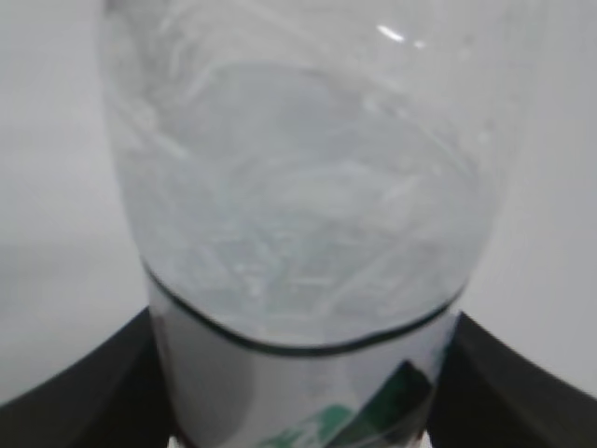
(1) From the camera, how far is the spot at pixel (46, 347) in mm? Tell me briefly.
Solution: It's about 287 millimeters away.
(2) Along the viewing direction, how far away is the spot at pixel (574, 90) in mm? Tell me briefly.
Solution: Somewhere near 347 millimeters.
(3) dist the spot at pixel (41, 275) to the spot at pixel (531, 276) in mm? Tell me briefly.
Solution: Approximately 368 millimeters.
